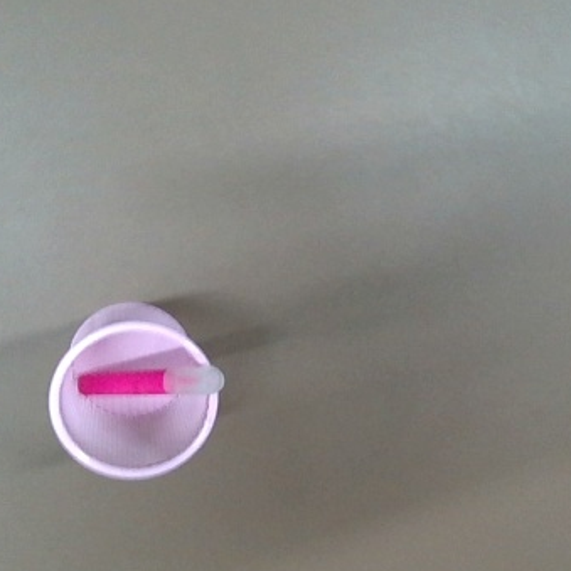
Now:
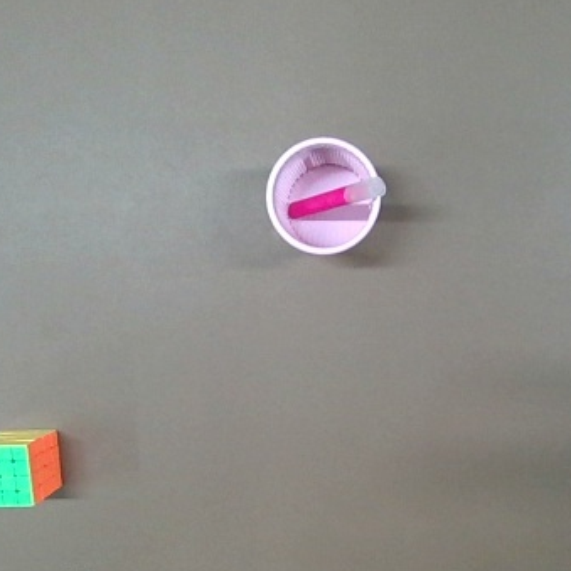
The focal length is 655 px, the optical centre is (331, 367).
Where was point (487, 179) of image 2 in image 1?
[322, 276]
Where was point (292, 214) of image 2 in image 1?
[87, 393]
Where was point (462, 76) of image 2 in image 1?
[262, 157]
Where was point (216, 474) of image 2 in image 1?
out of view
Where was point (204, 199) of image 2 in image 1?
out of view
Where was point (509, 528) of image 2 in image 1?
out of view
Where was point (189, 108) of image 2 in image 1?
out of view
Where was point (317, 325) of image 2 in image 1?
[160, 505]
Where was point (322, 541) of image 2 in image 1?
out of view
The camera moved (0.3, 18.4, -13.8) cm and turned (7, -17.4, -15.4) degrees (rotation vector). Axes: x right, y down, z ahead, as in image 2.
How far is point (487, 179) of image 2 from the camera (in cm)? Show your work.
Same point in image 1: (322, 276)
Lens distortion: small
With the camera's turn undone = (322, 276) rotated by (-7, 17.4, 15.4) degrees = (538, 382)
Parallax in y = 382 - 179 = 203 px
Pixels from centre = 382 - 367 = 15 px
Depth = (focal length * move down - pixels from centre * move ahead) / parallax = (655 * 18.4 - 15 * (-13.8)) / 203 = (12052 - (-207)) / 203 = 12259 / 203 = 60.4 cm
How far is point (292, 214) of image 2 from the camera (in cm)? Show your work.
Same point in image 1: (87, 393)
Lens distortion: small
With the camera's turn undone = (87, 393) rotated by (-7, 17.4, 15.4) degrees = (285, 433)
Parallax in y = 433 - 214 = 219 px
Pixels from centre = 433 - 367 = 66 px
Depth = (focal length * move down - pixels from centre * move ahead) / parallax = (655 * 18.4 - 66 * (-13.8)) / 219 = (12052 - (-910.8)) / 219 = 12962.8 / 219 = 59.2 cm
